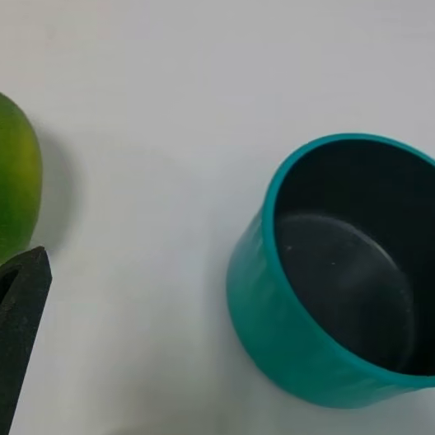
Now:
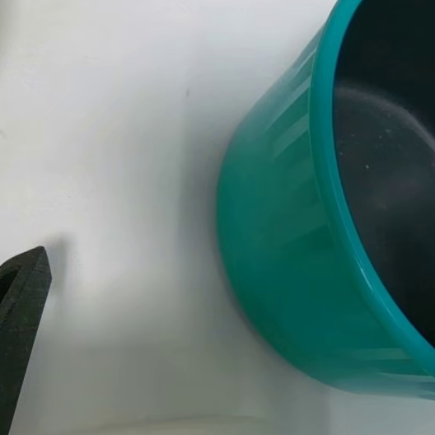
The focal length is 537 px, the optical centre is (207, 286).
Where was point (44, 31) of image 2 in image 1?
[102, 209]
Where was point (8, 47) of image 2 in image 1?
[81, 220]
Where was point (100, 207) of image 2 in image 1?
[134, 309]
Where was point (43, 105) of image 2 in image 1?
[101, 251]
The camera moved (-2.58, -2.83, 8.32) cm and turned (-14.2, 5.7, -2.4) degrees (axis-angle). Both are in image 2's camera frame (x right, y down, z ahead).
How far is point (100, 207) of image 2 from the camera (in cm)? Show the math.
Same point in image 1: (134, 309)
Lens distortion: small
With the camera's turn undone = (134, 309) rotated by (14.2, -5.7, 2.4) degrees = (78, 169)
Shift in y = 169 - 207 = -38 px
Pixels from centre = 169 - 286 = -117 px
Depth = (focal length · move down - pixels from centre · move ahead) / shift = (537 · (-2.83) - (-117) · 8.32) / (-38) = (-1519.71 - (-973.44)) / (-38) = -546.27 / (-38) = 14.4 cm
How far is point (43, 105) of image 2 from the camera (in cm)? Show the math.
Same point in image 1: (101, 251)
Lens distortion: small
With the camera's turn undone = (101, 251) rotated by (14.2, -5.7, 2.4) degrees = (42, 103)
Shift in y = 103 - 105 = -2 px, too small to triangulate
Depth ≈ 14.9 cm
